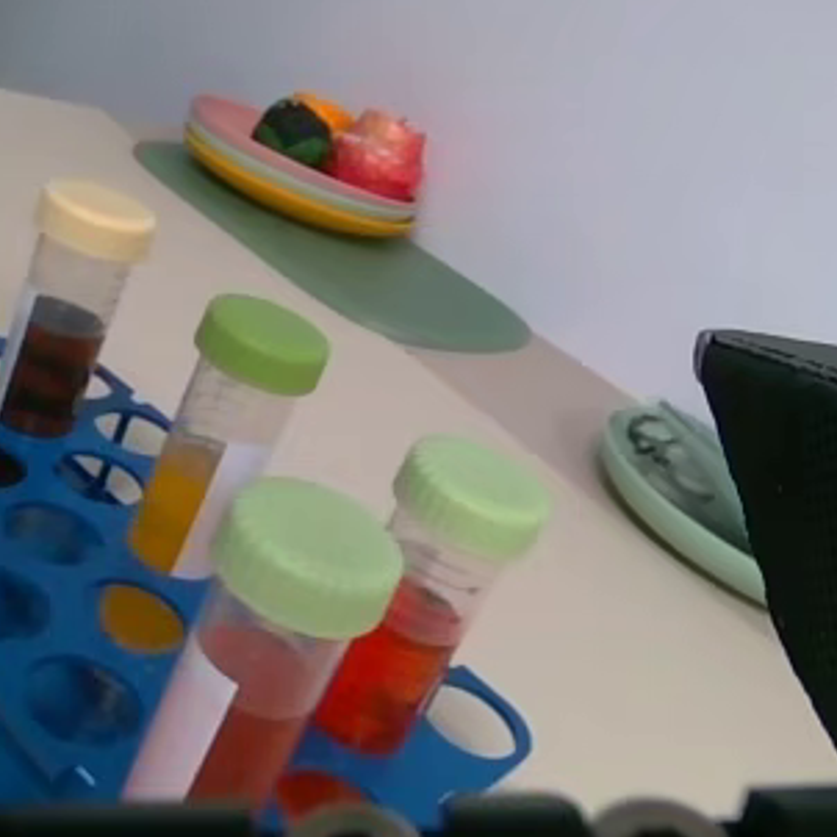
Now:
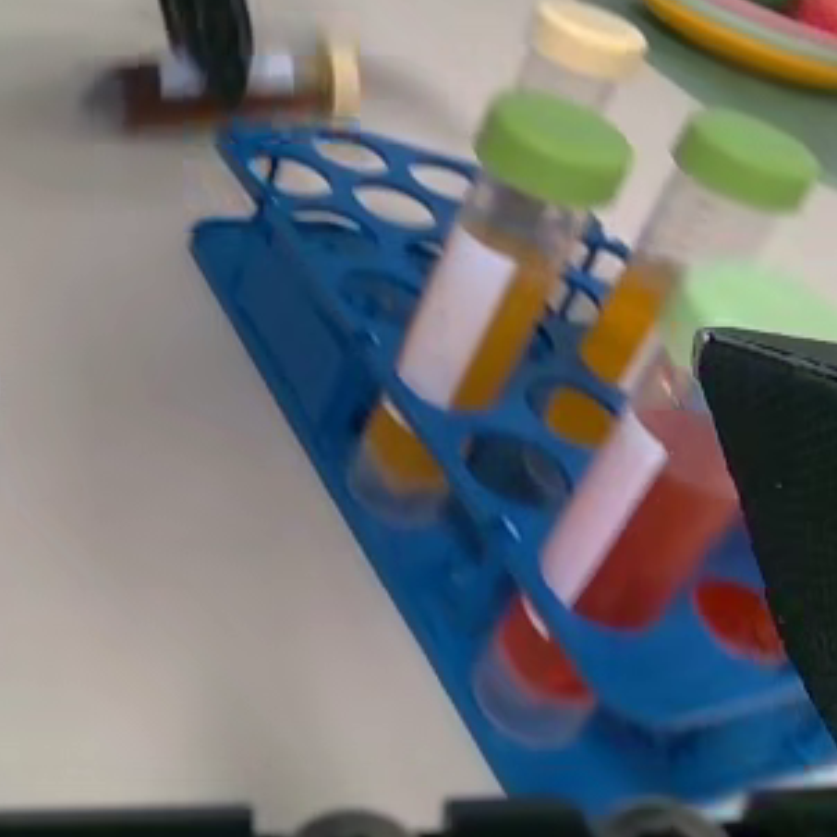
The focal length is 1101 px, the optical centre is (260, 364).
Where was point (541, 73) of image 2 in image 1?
[54, 257]
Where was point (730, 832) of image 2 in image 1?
on the gripper
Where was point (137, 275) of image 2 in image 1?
out of view
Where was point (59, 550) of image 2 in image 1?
out of view
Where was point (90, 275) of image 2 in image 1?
out of view
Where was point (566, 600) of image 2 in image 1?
out of view
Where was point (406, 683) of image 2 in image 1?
out of view
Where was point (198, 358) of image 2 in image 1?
out of view
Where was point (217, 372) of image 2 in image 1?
out of view
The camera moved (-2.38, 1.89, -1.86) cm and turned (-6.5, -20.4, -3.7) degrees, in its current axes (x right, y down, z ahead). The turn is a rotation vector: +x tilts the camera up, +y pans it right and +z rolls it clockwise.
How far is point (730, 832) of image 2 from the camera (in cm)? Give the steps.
Match in image 1: it moves with the camera, so can't triangulate
Depth by eye ≈ 4.8 cm
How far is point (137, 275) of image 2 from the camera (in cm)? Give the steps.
Match in image 1: out of view, so can't triangulate
Depth by eye ≈ 37.1 cm
